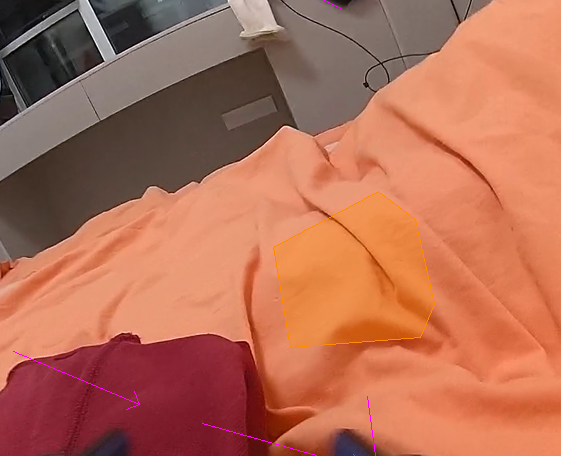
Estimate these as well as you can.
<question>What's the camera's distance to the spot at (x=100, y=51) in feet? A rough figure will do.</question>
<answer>7 ft</answer>
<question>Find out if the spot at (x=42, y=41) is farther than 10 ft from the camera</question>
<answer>No</answer>
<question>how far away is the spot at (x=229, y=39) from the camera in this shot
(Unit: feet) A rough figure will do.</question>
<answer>5 ft</answer>
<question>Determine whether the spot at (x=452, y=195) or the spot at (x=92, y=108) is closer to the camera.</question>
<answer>The spot at (x=452, y=195)</answer>
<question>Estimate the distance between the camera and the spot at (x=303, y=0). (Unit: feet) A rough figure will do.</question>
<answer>5 ft</answer>
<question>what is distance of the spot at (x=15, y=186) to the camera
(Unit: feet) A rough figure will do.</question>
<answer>7 ft</answer>
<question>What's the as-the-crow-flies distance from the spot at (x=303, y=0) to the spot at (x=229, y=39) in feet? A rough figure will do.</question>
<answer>1 ft</answer>
